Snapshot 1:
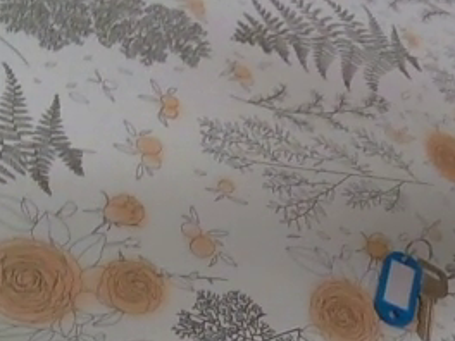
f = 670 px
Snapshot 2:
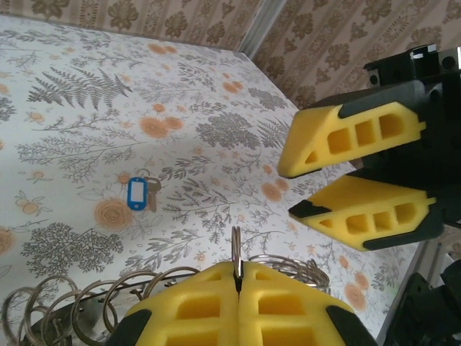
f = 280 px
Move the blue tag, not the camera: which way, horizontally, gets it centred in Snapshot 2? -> right
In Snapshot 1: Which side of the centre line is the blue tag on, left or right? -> right
